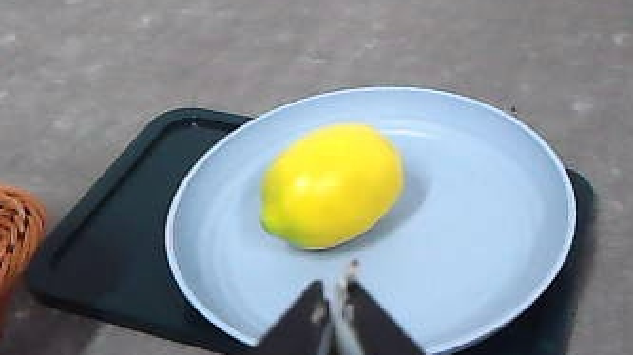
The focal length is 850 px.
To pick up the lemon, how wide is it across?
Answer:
70 millimeters
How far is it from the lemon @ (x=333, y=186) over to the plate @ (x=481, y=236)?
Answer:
81 millimeters
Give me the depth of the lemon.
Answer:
398 millimeters
